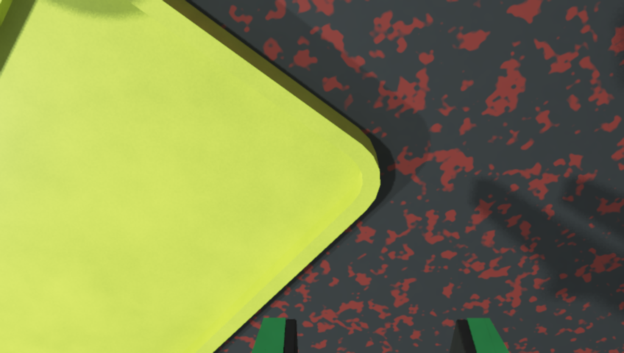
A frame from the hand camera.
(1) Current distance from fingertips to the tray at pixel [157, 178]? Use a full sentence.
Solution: The distance separating the tray at pixel [157, 178] from the fingertips is 0.142 m.
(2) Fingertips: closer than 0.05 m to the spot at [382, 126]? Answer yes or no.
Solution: no
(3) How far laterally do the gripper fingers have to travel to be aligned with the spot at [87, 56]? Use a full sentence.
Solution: The arm's lateral step to align the jaws with the spot at [87, 56] is 0.095 m left.
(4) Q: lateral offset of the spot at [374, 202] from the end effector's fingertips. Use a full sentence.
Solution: The lateral offset of the spot at [374, 202] from the gripper fingertips is 0.014 m right.
